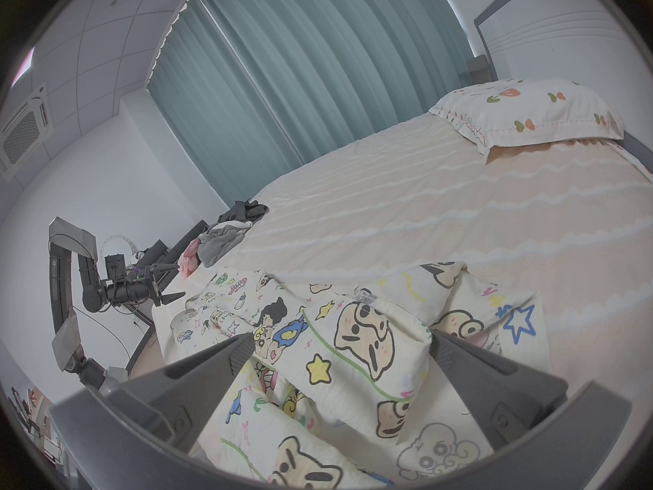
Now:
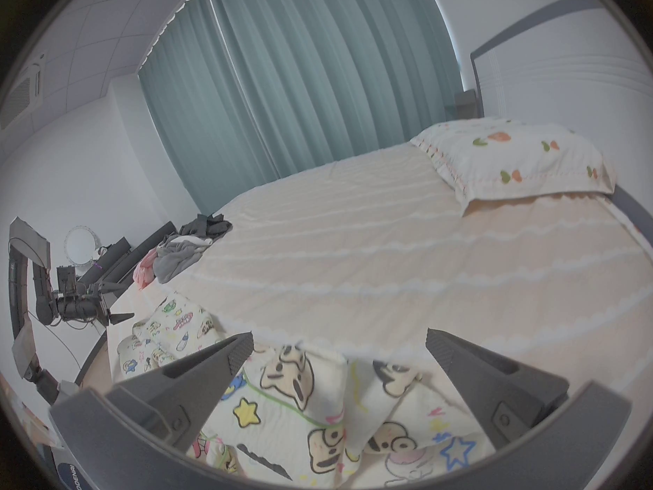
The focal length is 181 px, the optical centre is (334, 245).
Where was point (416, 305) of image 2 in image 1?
[456, 228]
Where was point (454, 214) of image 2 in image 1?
[478, 162]
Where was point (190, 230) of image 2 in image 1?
[229, 217]
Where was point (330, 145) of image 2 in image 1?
[350, 127]
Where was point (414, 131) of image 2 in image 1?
[431, 101]
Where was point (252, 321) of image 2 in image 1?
[309, 268]
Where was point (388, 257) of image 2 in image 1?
[425, 200]
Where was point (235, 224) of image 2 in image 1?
[271, 206]
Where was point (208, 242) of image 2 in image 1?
[248, 224]
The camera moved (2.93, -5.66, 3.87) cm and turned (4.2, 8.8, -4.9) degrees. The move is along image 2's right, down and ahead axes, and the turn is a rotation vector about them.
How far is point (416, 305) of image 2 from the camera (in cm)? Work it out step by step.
In image 1: (456, 228)
Lens distortion: too large to triangulate
Depth by eye ≈ 17.4 cm
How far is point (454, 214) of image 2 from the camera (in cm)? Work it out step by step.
In image 1: (478, 162)
Lens distortion: too large to triangulate
Depth by eye ≈ 26.8 cm
